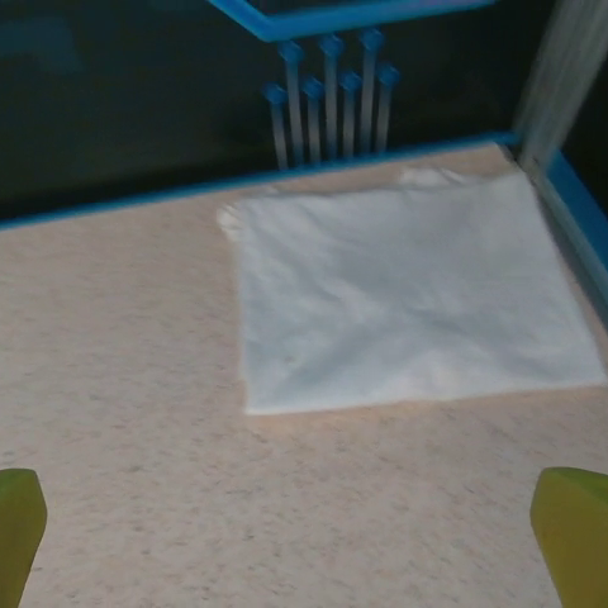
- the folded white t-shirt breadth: 0.290 m.
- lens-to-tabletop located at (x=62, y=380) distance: 0.428 m.
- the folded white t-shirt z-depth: 0.436 m.
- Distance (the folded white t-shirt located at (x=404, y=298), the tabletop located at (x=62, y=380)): 0.306 m.
